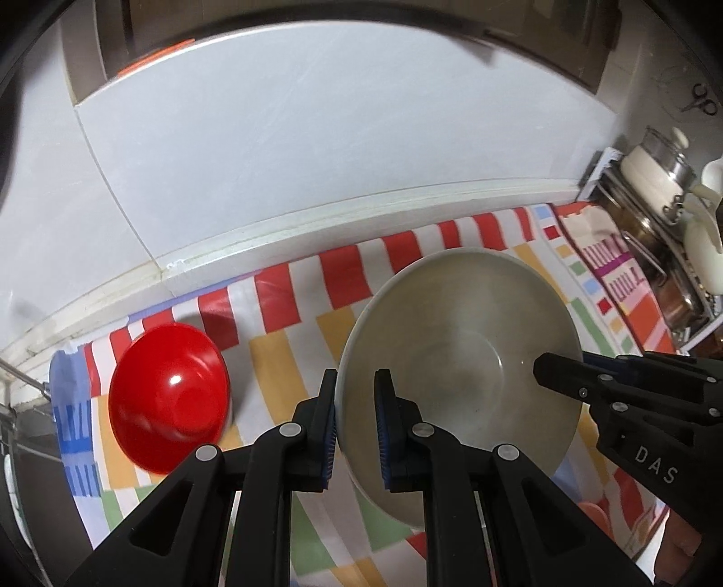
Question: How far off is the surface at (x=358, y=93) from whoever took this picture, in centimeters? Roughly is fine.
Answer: About 18 centimeters.

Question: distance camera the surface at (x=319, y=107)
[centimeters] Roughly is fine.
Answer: About 18 centimeters.

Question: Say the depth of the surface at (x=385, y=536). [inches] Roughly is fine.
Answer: About 7 inches.

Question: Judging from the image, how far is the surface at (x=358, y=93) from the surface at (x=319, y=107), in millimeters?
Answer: About 34 millimeters.

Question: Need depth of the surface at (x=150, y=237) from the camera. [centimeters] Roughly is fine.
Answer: About 21 centimeters.

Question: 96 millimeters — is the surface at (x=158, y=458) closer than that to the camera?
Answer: No.

